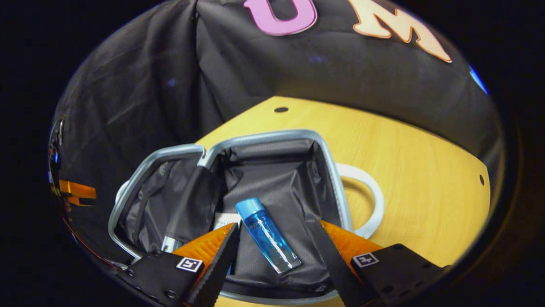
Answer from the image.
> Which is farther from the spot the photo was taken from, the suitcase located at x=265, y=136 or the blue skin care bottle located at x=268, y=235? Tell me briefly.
The suitcase, by depth.
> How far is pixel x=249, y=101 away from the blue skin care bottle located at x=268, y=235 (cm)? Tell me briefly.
Just about 74.8 centimetres.
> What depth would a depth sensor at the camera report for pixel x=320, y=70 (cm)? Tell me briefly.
Roughly 44.7 centimetres.
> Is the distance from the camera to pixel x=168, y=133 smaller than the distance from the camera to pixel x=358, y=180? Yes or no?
no
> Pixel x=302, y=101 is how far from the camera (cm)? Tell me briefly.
About 63.0 centimetres from the camera.
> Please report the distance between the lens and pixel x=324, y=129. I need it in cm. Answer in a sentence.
That's 43.8 centimetres.
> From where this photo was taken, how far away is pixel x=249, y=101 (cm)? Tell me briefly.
Looks like 76.7 centimetres.
